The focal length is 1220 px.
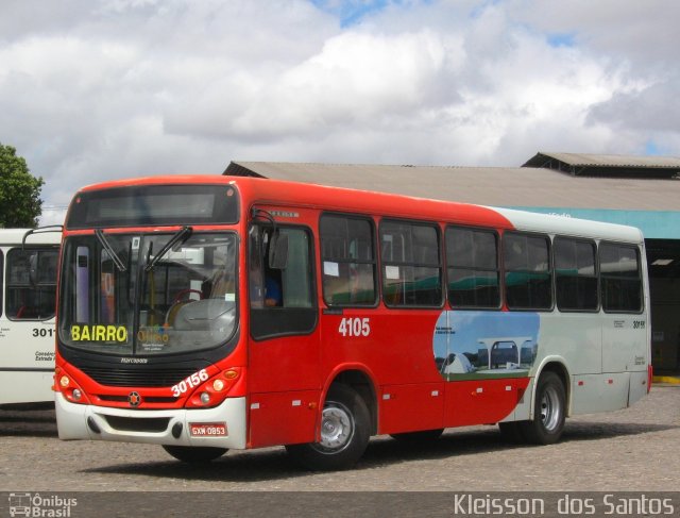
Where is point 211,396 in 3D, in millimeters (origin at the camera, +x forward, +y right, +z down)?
(11117, -1171, 1254)

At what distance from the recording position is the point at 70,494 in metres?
10.3

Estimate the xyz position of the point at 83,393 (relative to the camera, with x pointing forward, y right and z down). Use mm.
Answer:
(11828, -2498, 1303)

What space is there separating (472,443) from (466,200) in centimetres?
1979

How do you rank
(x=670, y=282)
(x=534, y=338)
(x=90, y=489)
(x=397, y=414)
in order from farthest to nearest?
(x=670, y=282) → (x=534, y=338) → (x=397, y=414) → (x=90, y=489)

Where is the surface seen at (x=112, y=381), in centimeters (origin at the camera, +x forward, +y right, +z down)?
(1162, -218, 117)

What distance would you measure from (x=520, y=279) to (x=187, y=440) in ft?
19.3

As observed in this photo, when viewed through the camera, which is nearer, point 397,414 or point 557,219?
point 397,414

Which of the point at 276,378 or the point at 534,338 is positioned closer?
the point at 276,378

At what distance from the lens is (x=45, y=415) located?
68.7 feet

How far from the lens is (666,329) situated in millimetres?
41031

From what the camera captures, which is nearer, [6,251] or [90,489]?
[90,489]

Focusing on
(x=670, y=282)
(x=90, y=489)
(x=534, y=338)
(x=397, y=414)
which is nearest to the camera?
(x=90, y=489)

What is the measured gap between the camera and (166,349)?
11328 millimetres

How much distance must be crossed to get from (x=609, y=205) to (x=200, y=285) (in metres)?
28.4

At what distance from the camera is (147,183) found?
1196 cm

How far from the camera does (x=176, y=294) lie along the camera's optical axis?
11398 mm

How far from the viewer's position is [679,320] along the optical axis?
40875mm

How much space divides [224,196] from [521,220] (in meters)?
5.44

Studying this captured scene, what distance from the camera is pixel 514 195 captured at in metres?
39.4

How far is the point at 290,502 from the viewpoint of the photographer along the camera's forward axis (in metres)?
9.89

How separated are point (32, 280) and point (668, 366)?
3144cm

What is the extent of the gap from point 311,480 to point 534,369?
5008 mm
